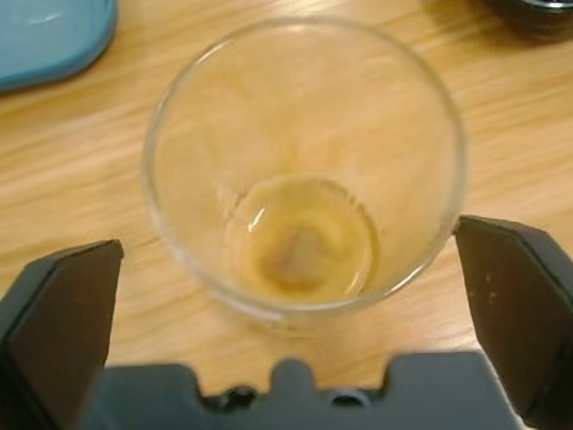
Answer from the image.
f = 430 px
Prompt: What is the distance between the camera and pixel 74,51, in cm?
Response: around 20 cm

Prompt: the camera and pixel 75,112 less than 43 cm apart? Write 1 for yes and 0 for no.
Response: 1

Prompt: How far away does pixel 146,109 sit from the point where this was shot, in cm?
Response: around 20 cm

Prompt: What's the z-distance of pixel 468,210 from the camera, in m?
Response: around 0.18 m

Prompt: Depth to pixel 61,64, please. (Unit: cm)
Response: around 20 cm

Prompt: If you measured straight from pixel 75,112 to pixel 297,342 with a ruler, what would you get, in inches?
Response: around 6 in

